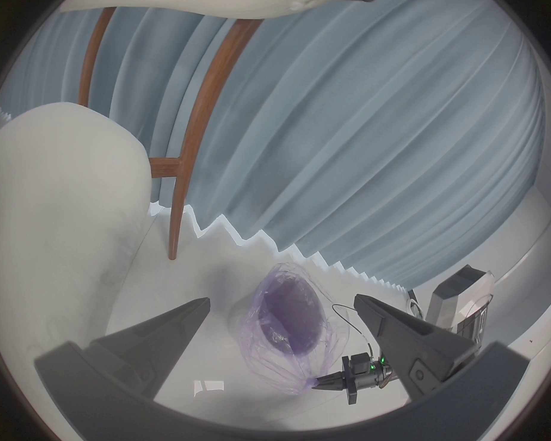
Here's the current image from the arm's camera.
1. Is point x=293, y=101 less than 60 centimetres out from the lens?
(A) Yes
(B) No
A
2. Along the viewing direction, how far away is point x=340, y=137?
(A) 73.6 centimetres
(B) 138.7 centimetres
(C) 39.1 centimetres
C
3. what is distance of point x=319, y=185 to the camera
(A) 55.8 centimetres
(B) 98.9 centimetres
A
